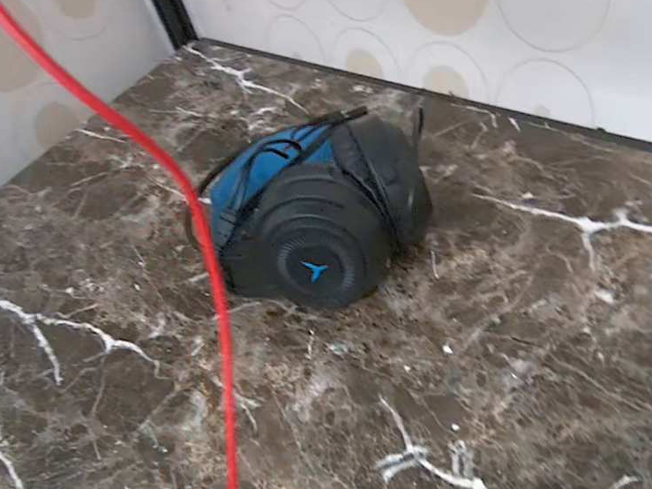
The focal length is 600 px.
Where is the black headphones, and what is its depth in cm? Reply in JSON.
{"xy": [319, 205], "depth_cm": 39.7}
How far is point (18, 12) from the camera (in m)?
0.701
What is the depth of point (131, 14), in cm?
80.7
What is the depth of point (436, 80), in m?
0.645
